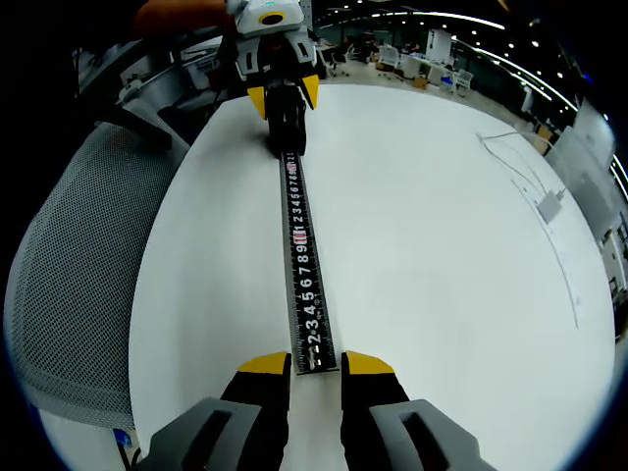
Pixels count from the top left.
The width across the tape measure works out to 0.024 meters.
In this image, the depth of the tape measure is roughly 0.118 meters.
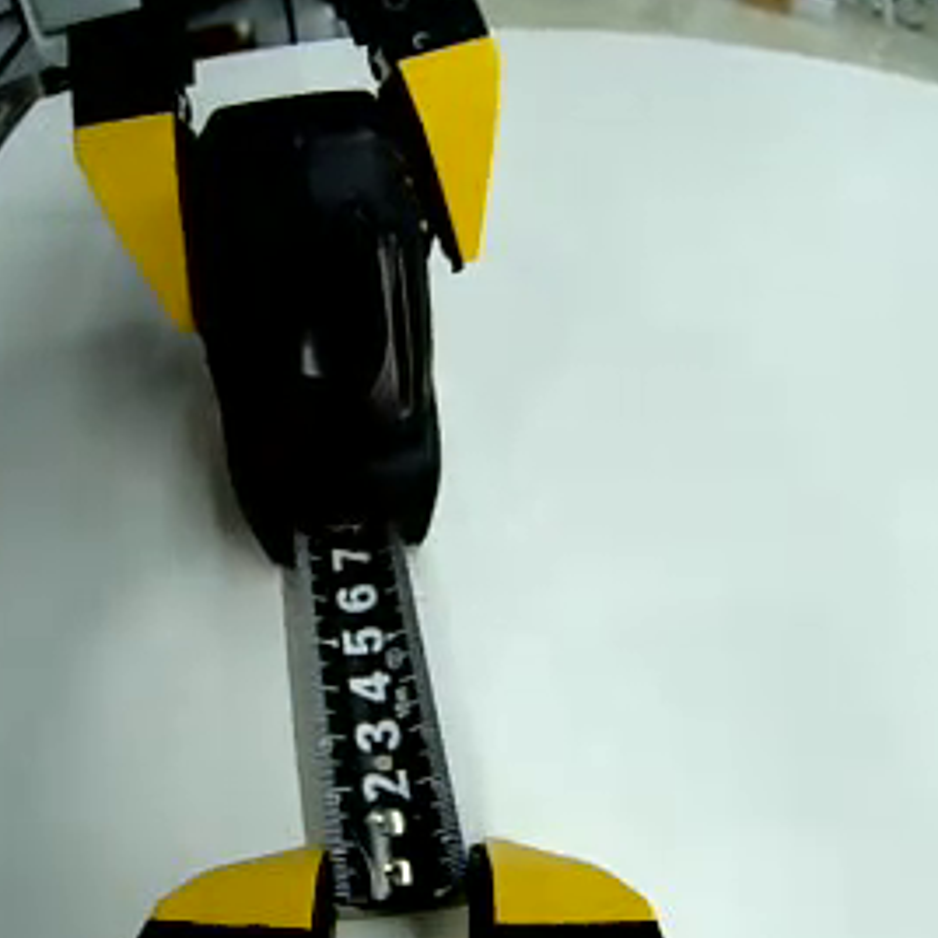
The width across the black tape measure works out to 0.021 meters.
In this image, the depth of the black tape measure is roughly 0.114 meters.
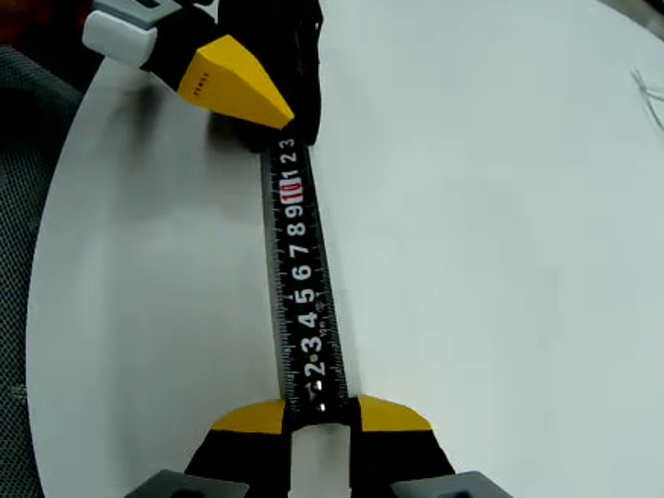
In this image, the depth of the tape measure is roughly 0.115 meters.
